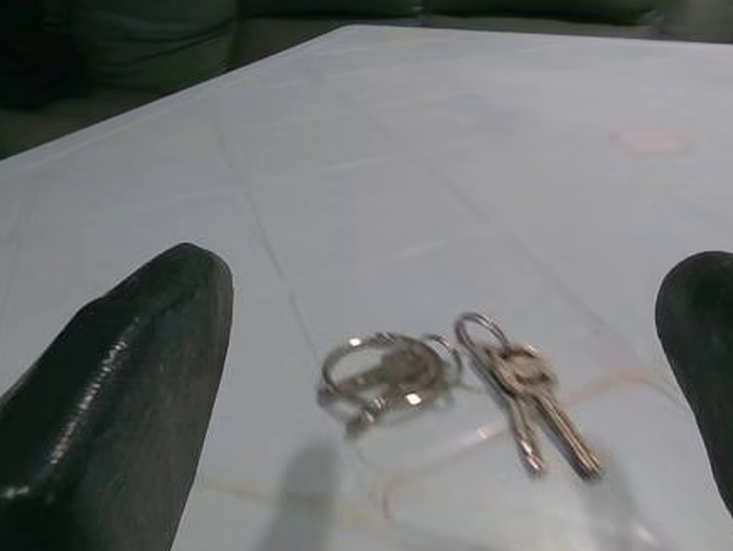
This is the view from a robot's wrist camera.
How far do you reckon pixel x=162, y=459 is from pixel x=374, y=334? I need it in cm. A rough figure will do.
18 centimeters.
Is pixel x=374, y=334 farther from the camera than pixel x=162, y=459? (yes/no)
Yes.
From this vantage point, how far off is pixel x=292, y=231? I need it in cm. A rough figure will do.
33 centimeters.
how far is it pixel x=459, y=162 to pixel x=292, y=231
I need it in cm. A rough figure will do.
13 centimeters.
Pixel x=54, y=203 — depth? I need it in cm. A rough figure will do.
37 centimeters.
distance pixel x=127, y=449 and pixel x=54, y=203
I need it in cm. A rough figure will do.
34 centimeters.
